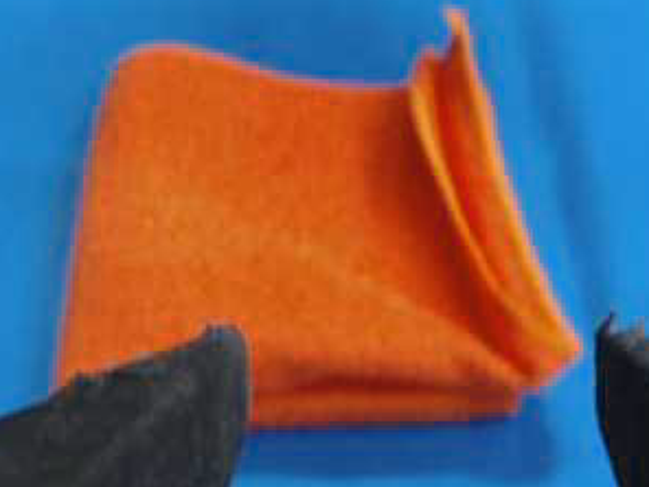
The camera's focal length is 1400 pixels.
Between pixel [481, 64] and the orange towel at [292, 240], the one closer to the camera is the orange towel at [292, 240].
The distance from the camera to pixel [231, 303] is 410 millimetres.
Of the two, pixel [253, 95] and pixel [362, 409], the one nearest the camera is pixel [362, 409].
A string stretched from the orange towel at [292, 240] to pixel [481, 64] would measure 124 millimetres.
